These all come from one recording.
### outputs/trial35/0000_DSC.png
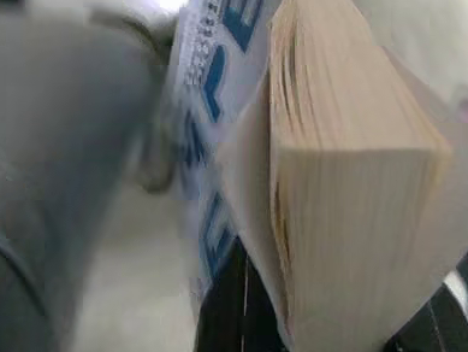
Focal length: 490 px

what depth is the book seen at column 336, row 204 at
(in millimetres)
57 millimetres
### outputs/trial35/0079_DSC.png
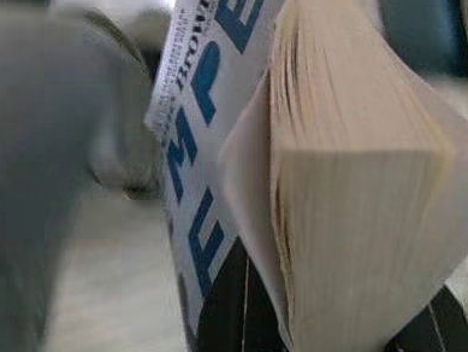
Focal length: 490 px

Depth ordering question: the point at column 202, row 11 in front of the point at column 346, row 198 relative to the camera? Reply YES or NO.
NO
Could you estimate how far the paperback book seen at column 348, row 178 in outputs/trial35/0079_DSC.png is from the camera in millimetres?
58 millimetres
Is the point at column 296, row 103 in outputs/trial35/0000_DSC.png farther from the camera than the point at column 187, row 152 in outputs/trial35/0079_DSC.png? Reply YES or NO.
NO
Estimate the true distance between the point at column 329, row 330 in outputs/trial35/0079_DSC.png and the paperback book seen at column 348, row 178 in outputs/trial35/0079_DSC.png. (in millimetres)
21 millimetres
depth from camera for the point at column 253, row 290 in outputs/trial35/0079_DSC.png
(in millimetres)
71 millimetres
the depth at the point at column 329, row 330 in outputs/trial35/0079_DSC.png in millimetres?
65 millimetres
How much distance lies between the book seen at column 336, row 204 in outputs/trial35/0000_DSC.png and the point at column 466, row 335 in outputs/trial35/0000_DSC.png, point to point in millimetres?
28 millimetres
